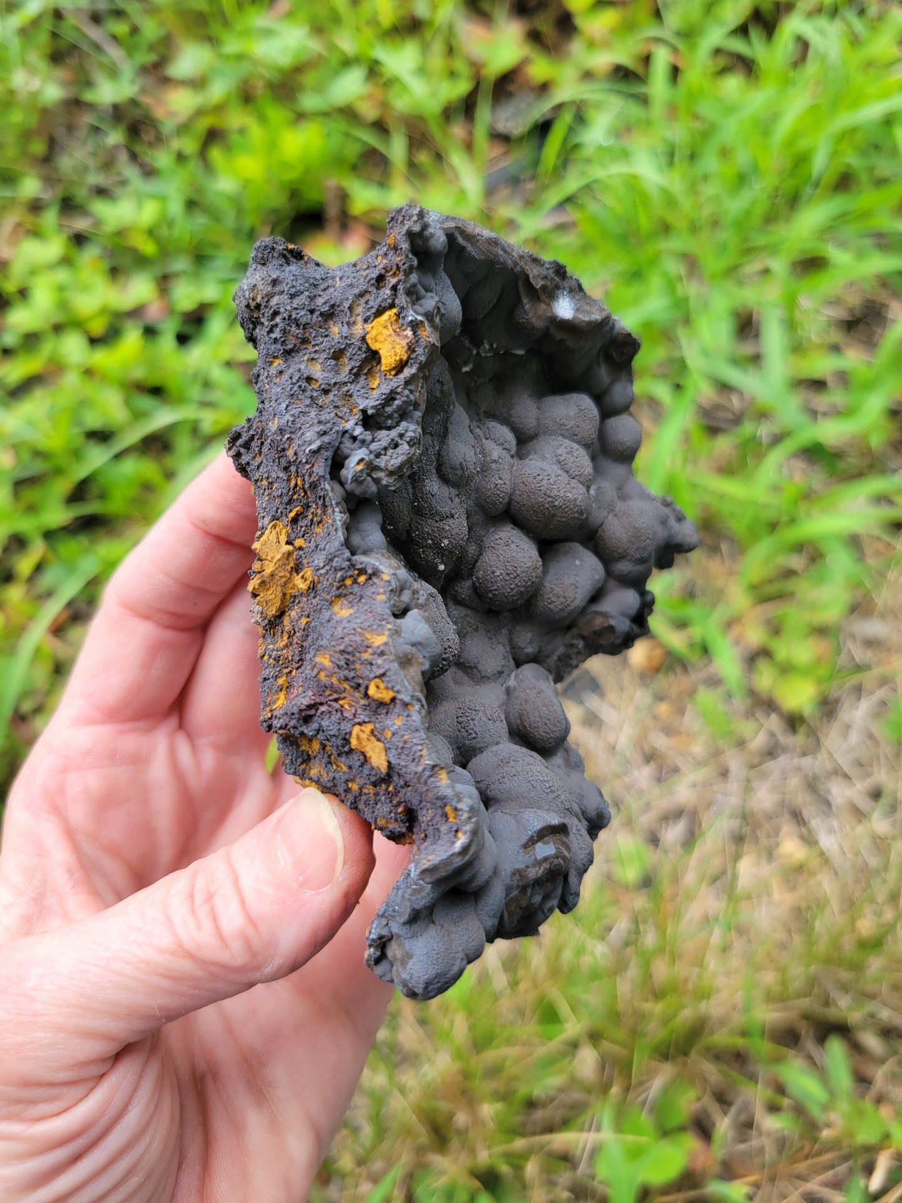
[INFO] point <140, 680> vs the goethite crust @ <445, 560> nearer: The goethite crust @ <445, 560>.
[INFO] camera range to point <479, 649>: 10.2 in.
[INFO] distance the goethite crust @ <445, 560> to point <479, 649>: 0.9 in.
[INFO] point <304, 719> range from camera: 8.9 in.
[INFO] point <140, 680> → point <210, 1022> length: 3.2 in.
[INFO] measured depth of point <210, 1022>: 10.9 in.
